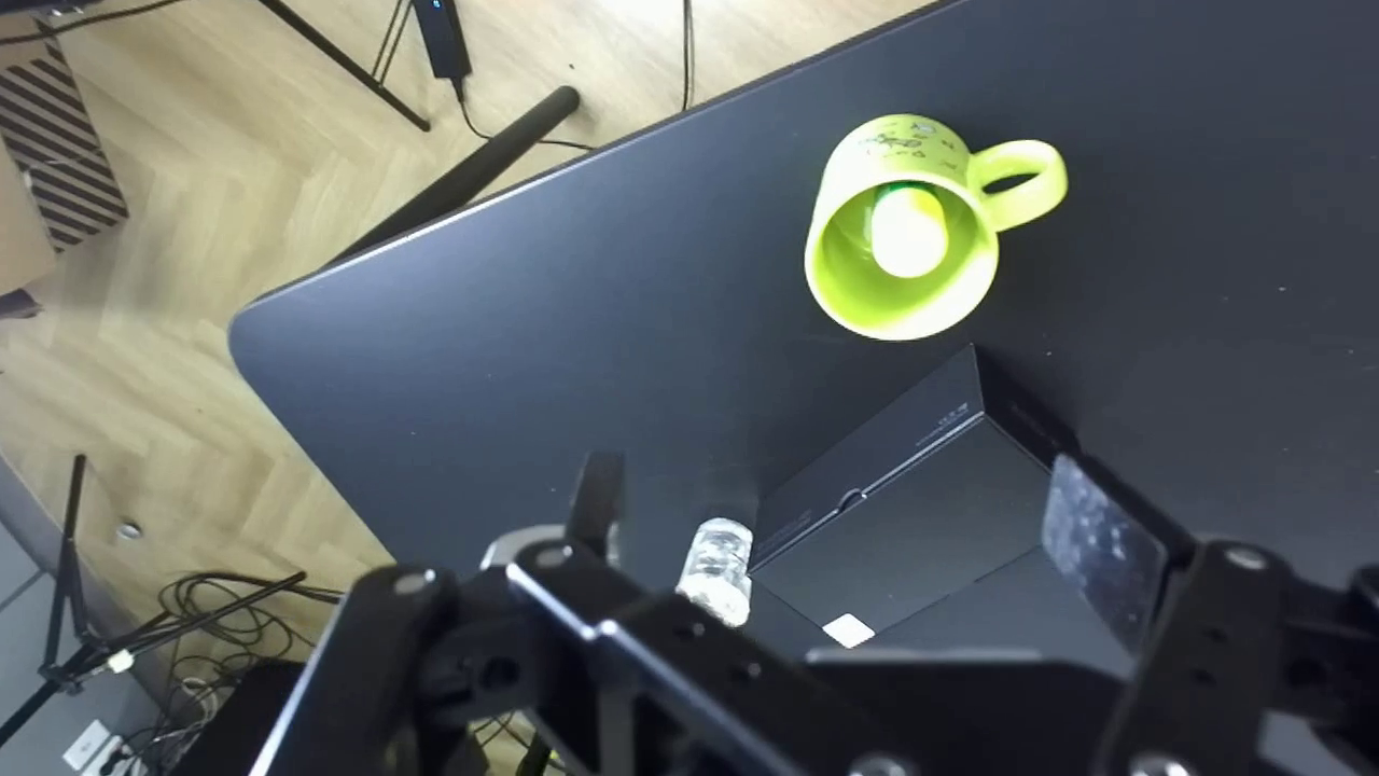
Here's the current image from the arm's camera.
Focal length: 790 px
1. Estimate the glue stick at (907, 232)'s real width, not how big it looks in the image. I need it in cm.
Approximately 3.2 cm.
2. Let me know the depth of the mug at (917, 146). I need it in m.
Approximately 0.370 m.
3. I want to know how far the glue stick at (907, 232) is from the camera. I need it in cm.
Approximately 33.5 cm.
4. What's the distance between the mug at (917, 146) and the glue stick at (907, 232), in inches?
Approximately 2.4 in.
